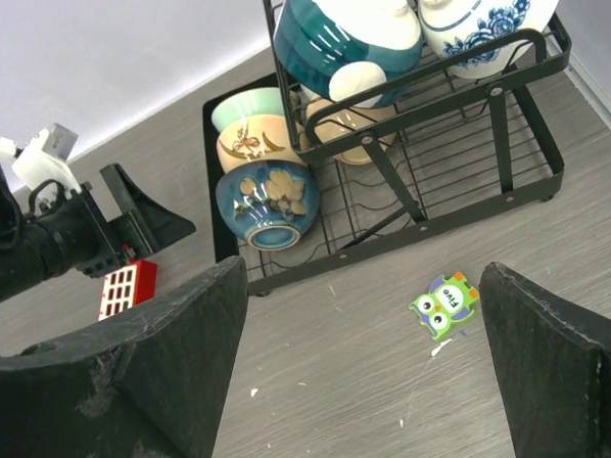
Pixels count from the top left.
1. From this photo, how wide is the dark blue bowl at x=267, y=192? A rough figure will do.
Just about 11 centimetres.
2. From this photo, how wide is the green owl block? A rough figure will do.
Just about 7 centimetres.
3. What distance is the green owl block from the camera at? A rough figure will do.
I'd estimate 48 centimetres.
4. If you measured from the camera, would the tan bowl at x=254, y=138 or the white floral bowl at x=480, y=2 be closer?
It looks like the white floral bowl is nearer.
